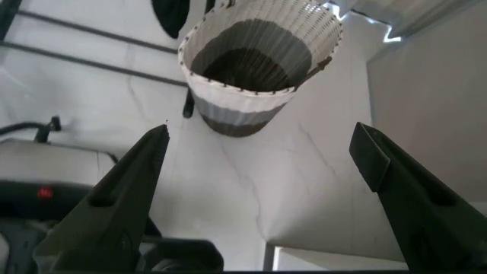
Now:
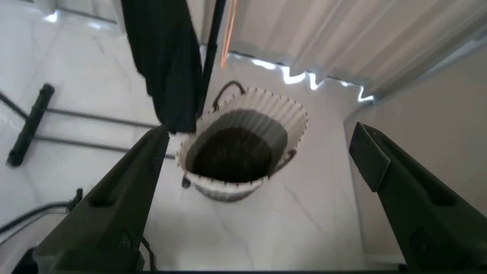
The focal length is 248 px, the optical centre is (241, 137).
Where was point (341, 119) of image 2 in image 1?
[364, 60]
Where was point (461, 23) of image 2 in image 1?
out of view
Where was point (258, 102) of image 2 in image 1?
[280, 9]
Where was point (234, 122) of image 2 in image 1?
[248, 40]
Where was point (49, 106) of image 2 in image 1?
[21, 8]
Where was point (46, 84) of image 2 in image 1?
out of view
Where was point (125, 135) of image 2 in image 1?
[117, 52]
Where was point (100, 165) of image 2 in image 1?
[84, 85]
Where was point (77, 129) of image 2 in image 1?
[57, 40]
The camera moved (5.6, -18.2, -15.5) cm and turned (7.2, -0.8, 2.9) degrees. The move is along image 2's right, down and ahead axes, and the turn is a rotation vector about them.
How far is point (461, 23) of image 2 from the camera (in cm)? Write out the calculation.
In image 1: out of view, so can't triangulate
Depth by eye: about 115.1 cm
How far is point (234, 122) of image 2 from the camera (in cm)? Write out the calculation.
In image 1: (248, 40)
Lens distortion: small
Without the rotation = (248, 40) rotated by (-7.2, 0.8, -2.9) degrees = (247, 74)
Disparity in y = 74 - 122 = -48 px
Pixels from centre = 74 - 137 = -63 px
Depth = (focal length * move down - pixels from centre * move ahead) / disparity = (248 * (-18.2) - (-63) * (-15.5)) / (-48) = (-4513.6 - 976.5) / (-48) = -5490.1 / (-48) = 114.4 cm
